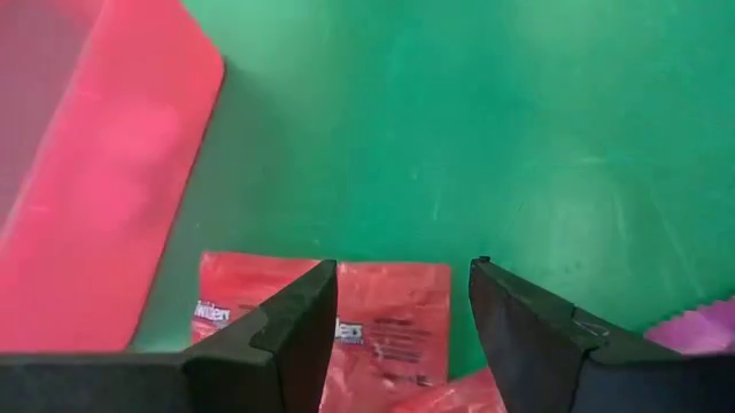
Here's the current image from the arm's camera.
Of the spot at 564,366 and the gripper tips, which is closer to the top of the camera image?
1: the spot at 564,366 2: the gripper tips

2

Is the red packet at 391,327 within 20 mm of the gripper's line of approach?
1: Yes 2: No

2

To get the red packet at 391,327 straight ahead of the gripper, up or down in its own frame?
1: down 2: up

1

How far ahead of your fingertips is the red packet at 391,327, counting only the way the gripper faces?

15 mm

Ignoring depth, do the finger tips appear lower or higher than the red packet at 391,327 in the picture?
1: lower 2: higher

2

